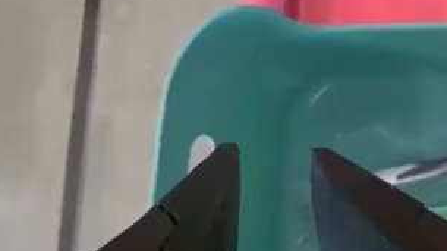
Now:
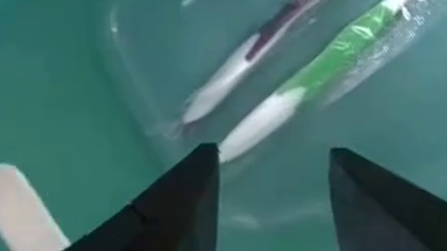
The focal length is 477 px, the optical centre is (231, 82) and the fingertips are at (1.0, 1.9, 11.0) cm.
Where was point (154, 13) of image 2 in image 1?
[346, 108]
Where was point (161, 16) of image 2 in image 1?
[349, 112]
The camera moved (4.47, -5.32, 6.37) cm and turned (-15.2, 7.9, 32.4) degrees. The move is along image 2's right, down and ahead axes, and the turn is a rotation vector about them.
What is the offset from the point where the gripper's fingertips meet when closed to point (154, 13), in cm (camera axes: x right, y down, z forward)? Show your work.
Same point in image 1: (346, 108)
Lens distortion: small
Without the rotation = (346, 108) rotated by (15.2, -7.9, -32.4) degrees = (245, -62)
Shift in x = 245 - 154 = 91 px
Pixels from centre = 245 - 231 = 14 px
Depth = (focal length * move right - pixels from centre * move ahead) / shift = (477 * 4.47 - 14 * 6.37) / 91 = (2132.19 - 89.18) / 91 = 2043.01 / 91 = 22.5 cm
Right of the camera = (x - centre x) * depth / focal length = (154 - 231) * 22.5 / 477 = -3.6 cm
Down from the camera = (y - centre y) * depth / focal length = (13 - 82) * 22.5 / 477 = -3.3 cm
Offset = (right, down, depth) - fingertips = (-3.6, -3.3, 22.5) - (1.0, 1.9, 11.0) = (-4.6, -5.2, 11.5) cm
Between the fingers? no
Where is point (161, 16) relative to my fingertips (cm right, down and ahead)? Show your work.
Same point in image 1: (349, 112)
Lens distortion: small
Without the rotation = (349, 112) rotated by (15.2, -7.9, -32.4) degrees = (249, -60)
Shift in x = 249 - 161 = 88 px
Pixels from centre = 249 - 231 = 18 px
Depth = (focal length * move right - pixels from centre * move ahead) / shift = (477 * 4.47 - 18 * 6.37) / 88 = (2132.19 - 114.66) / 88 = 2017.53 / 88 = 22.9 cm
Right of the camera = (x - centre x) * depth / focal length = (161 - 231) * 22.9 / 477 = -3.4 cm
Down from the camera = (y - centre y) * depth / focal length = (16 - 82) * 22.9 / 477 = -3.2 cm
Offset = (right, down, depth) - fingertips = (-3.4, -3.2, 22.9) - (1.0, 1.9, 11.0) = (-4.4, -5.1, 11.9) cm
Between the fingers? no
